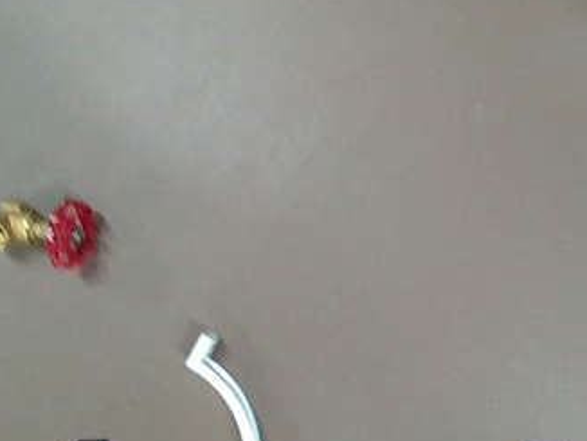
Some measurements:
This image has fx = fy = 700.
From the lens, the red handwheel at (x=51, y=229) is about 0.502 m away.
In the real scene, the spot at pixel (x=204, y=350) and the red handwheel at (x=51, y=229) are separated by 0.135 m, point to point.
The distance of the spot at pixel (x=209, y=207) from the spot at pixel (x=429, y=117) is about 0.181 m.
